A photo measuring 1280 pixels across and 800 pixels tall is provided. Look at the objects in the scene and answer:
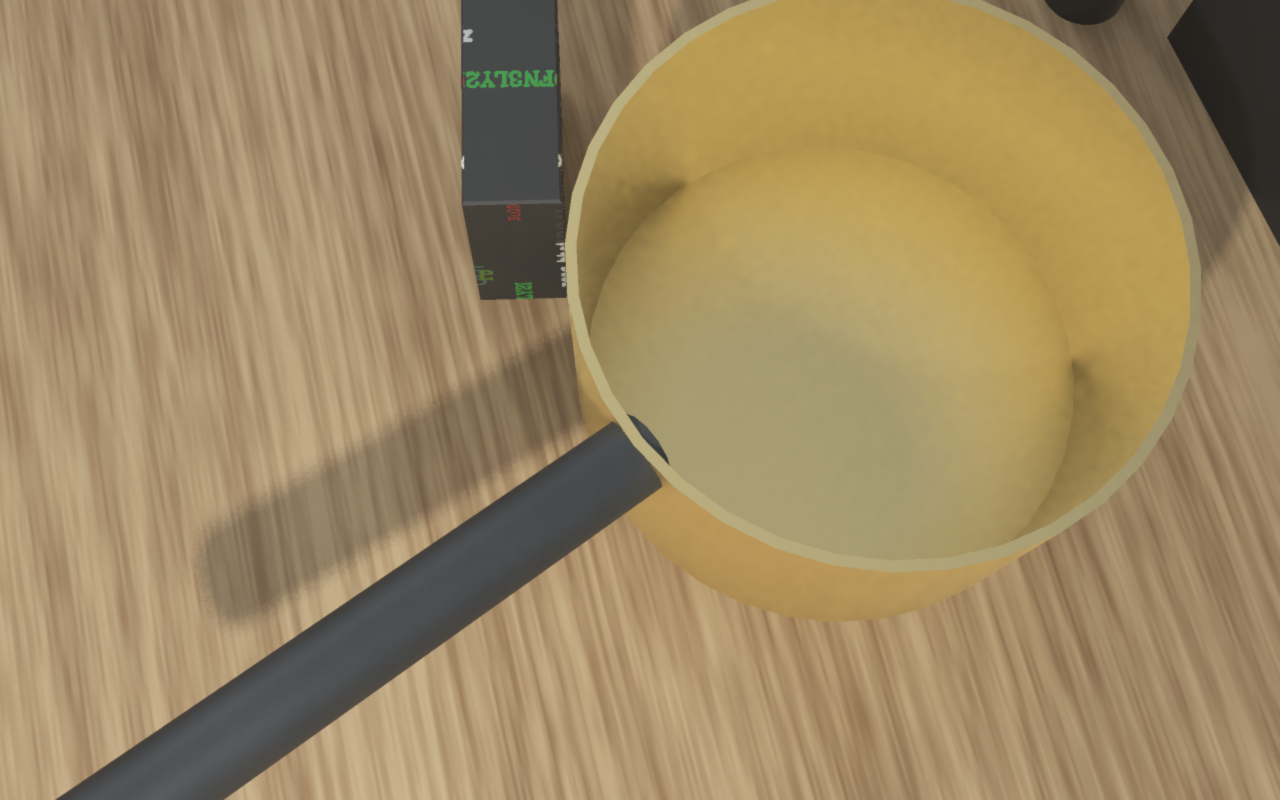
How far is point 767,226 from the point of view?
1.611ft

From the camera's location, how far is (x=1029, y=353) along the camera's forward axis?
48.0 cm

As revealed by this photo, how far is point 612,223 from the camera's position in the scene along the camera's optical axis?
1.493 feet

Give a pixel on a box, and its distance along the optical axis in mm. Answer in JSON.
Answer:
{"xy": [513, 147], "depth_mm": 419}

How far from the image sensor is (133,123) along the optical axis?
500 millimetres

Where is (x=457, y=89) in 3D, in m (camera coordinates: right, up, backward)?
(-0.063, 0.107, -0.507)

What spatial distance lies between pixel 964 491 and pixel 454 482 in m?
0.16

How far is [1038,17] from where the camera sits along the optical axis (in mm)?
523

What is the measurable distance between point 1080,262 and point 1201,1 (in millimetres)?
110

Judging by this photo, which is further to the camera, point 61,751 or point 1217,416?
point 1217,416

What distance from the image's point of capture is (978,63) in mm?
435

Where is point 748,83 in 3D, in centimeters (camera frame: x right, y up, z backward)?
(3.3, 9.7, -45.0)

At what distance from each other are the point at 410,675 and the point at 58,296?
172 mm

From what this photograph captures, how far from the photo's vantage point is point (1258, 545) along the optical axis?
0.47m

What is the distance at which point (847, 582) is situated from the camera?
38.5cm

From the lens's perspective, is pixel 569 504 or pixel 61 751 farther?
pixel 61 751

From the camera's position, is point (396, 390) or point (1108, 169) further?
point (396, 390)

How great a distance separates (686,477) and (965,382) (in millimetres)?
97
